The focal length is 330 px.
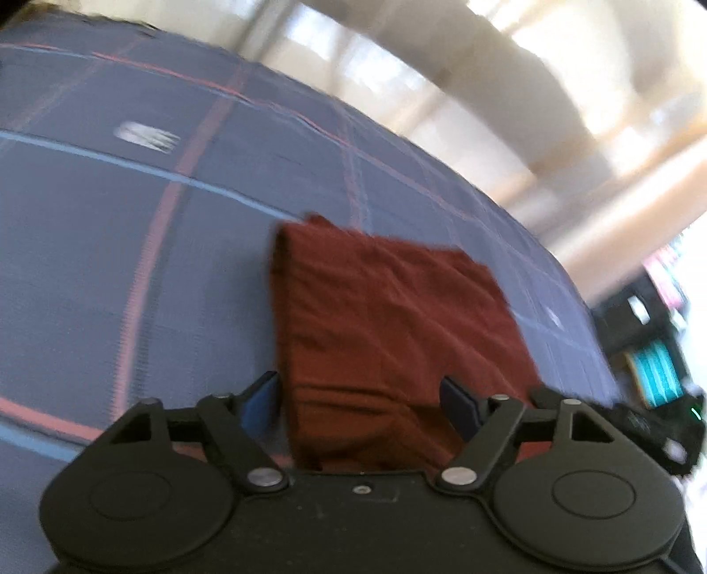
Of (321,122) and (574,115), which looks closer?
(321,122)

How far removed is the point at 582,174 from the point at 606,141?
104mm

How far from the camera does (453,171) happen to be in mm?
571

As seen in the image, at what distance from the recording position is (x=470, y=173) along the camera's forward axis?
0.62m

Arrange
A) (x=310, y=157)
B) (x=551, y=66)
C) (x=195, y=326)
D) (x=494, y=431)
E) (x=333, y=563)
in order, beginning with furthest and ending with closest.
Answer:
1. (x=551, y=66)
2. (x=310, y=157)
3. (x=195, y=326)
4. (x=494, y=431)
5. (x=333, y=563)

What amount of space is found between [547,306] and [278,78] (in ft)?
1.81

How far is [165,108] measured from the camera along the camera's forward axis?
206mm

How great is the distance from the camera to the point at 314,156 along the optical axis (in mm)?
294

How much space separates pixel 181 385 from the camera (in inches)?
5.00

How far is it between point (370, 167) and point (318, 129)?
0.07 metres

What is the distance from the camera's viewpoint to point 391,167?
391 millimetres

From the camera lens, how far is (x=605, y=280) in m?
0.80

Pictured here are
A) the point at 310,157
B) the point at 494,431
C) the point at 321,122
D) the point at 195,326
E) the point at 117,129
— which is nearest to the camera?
the point at 494,431

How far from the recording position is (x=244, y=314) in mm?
167

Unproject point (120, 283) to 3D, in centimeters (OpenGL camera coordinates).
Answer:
(-11.9, 1.0, -12.9)

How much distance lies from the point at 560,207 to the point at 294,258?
767mm

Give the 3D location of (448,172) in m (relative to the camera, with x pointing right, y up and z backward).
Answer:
(0.153, 0.232, -0.538)

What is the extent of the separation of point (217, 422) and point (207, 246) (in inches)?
4.97

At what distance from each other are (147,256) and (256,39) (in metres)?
0.45

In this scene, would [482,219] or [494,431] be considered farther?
[482,219]

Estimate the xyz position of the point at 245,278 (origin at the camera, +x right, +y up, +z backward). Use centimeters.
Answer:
(-6.7, 1.4, -17.9)

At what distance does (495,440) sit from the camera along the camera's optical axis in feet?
0.23

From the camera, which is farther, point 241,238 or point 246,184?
point 246,184
